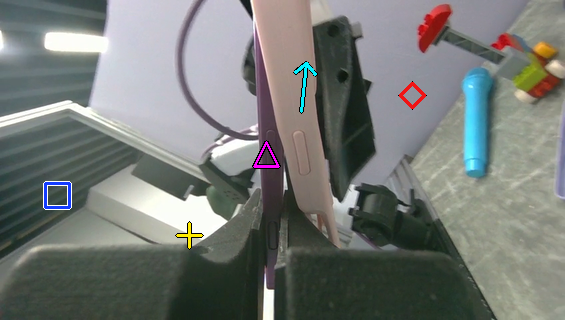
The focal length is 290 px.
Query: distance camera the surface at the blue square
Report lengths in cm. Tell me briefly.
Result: Looks like 304 centimetres.
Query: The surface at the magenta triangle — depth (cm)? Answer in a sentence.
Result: It's 9 centimetres away.
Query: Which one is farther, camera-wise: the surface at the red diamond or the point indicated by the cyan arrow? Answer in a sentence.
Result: I'd go with the surface at the red diamond.
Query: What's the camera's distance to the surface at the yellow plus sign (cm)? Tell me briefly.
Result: About 319 centimetres.
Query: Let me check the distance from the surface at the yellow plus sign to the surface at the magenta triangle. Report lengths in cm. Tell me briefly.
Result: 339 centimetres or so.
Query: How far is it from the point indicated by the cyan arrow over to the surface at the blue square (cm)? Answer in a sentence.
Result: I'd say 387 centimetres.
